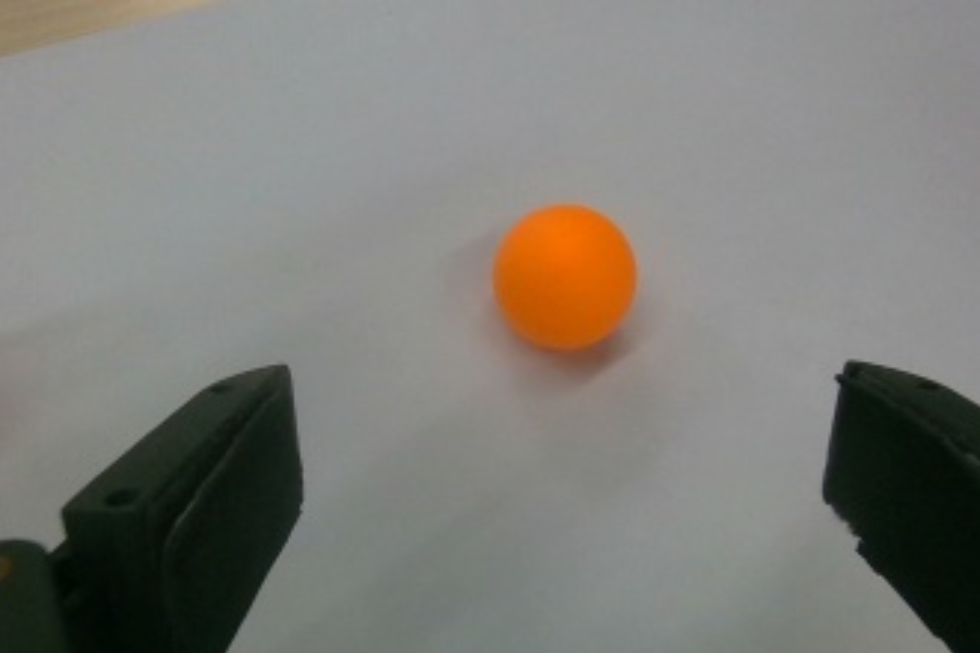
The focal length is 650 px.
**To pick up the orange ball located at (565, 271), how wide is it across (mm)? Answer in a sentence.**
From the image, the width of the orange ball located at (565, 271) is estimated at 38 mm.

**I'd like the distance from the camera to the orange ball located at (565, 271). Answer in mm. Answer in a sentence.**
The orange ball located at (565, 271) sits 166 mm from the camera.

